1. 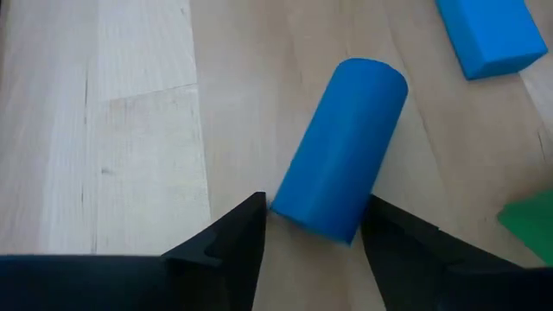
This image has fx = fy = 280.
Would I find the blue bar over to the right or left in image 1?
Right
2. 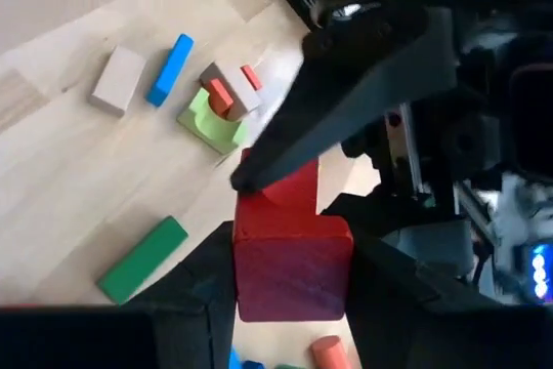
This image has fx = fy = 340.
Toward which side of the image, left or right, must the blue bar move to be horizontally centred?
Right
